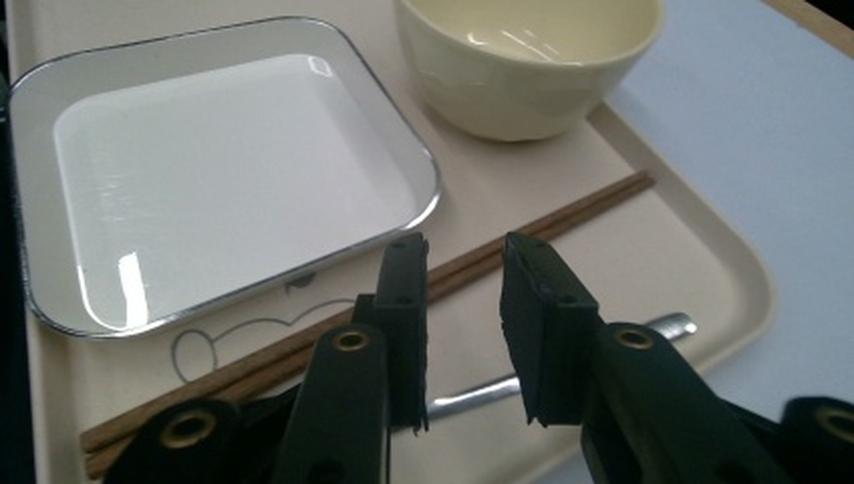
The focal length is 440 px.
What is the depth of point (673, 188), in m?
0.211
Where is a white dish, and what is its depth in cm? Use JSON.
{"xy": [224, 160], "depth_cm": 20.2}
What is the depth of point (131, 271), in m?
0.168
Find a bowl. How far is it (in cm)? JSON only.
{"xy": [516, 63], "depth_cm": 15.9}
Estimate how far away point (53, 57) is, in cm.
22.7
